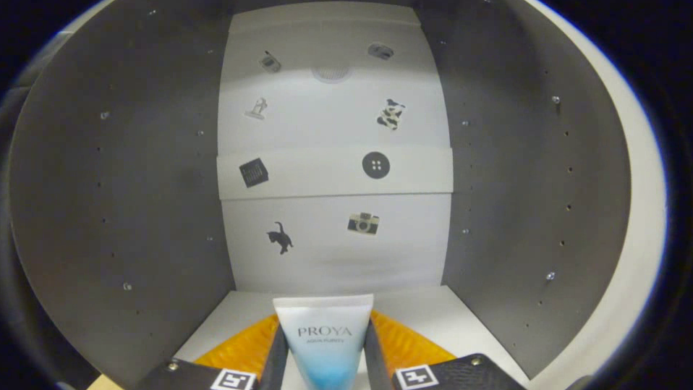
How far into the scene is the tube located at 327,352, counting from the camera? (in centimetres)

Approx. 10.2 cm.

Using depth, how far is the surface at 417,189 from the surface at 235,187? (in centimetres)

Approx. 26.9 cm.

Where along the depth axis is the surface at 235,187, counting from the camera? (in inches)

Approx. 12.7 in.

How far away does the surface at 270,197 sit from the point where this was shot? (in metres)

Approx. 0.329 m.

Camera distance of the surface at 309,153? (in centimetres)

Approx. 33.0 cm.

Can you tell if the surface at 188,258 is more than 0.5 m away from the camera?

No.

